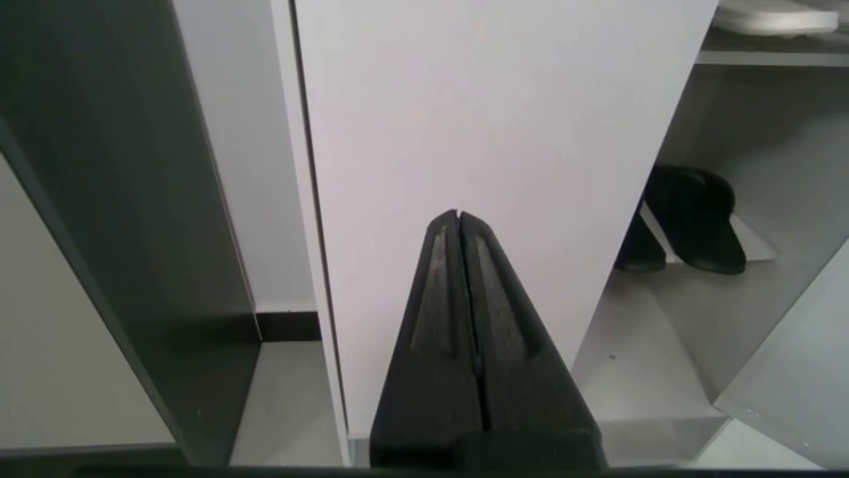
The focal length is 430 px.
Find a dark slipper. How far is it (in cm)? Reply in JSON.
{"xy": [687, 193], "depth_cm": 55.8}
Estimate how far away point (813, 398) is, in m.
0.497
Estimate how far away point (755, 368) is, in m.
0.528
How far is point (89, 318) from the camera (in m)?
0.394
